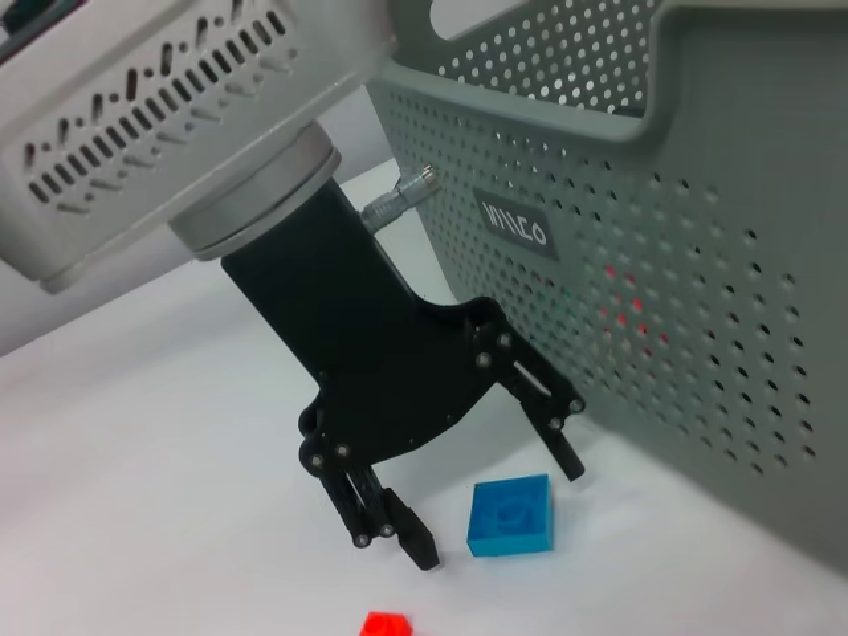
[INFO] the blue block measured width: 0.03 meters
[INFO] the blue block at (512, 514)–the bin at (690, 225) distance: 0.15 meters
